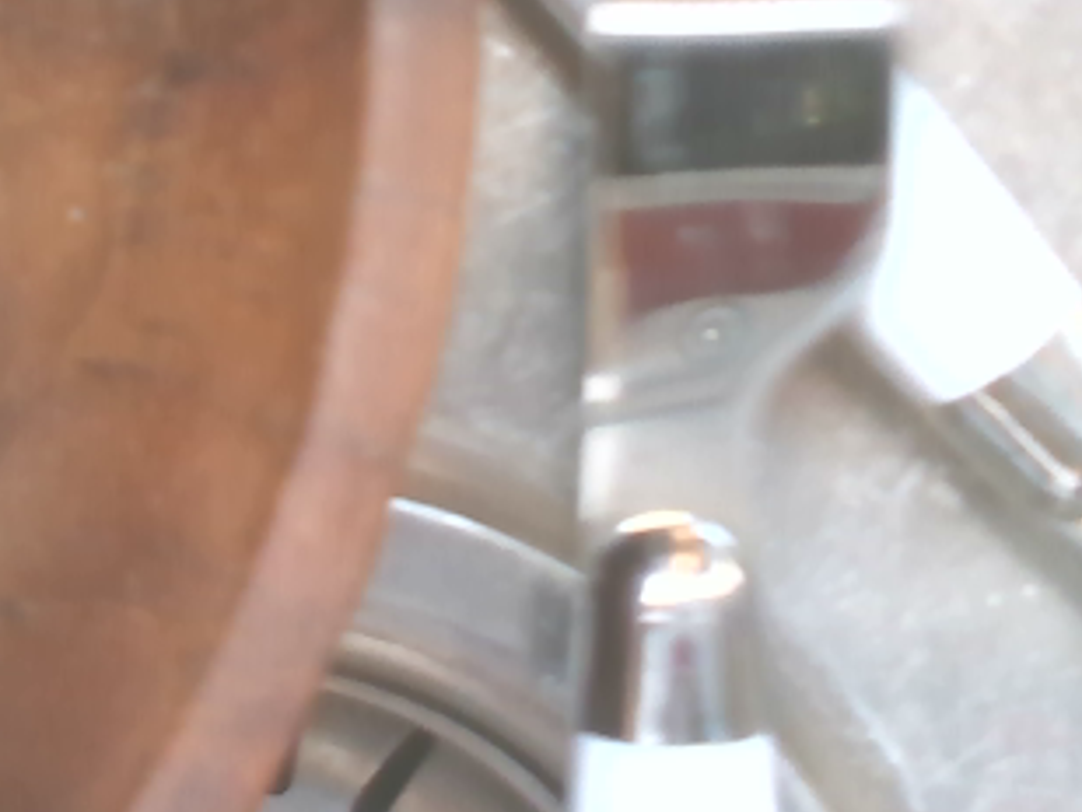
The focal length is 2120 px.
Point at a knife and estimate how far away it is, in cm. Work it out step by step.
Pixel: (744, 15)
Edge pixels: (594, 221), (881, 226)
Apparent size = sqrt((881 - 594)^2 + (226 - 221)^2) = 287 px
Actual size ≈ 2.0 cm
Distance from the camera = focal length * actual size / apparent size = 2120 * 2.0 / 287 = 14.8 cm
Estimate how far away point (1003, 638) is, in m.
0.167
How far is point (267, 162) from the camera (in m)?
0.130
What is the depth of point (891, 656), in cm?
16.7
